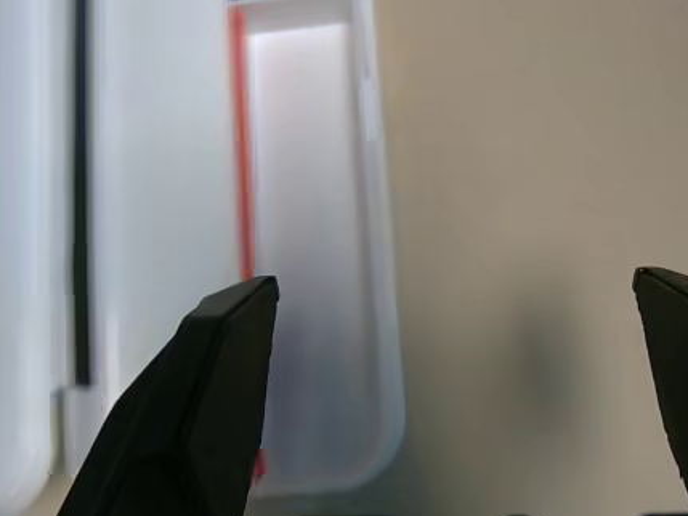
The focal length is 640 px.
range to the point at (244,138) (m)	0.19
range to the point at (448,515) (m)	0.16
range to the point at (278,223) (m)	0.18
